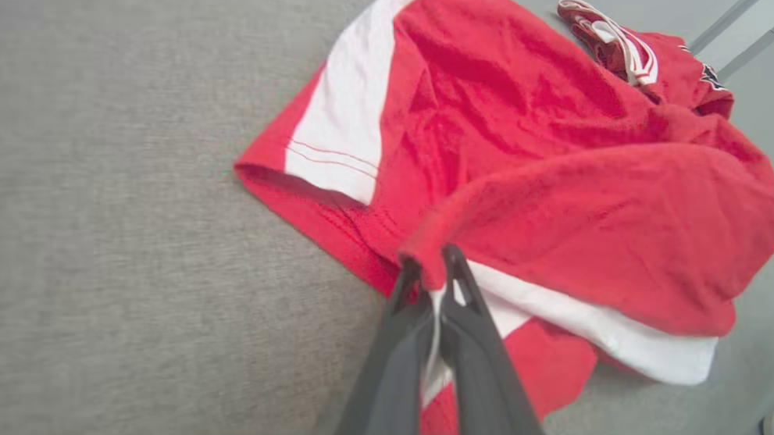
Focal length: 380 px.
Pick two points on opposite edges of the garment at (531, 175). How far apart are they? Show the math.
Physical size ~ 23.1 cm
Endpoints: (343, 32), (730, 328)
Size in the image = sqrt((730 - 343)**2 + (328 - 32)**2) = 487 px
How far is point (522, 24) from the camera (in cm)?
22.0
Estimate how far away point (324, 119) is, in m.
0.167
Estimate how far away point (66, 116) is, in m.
0.140
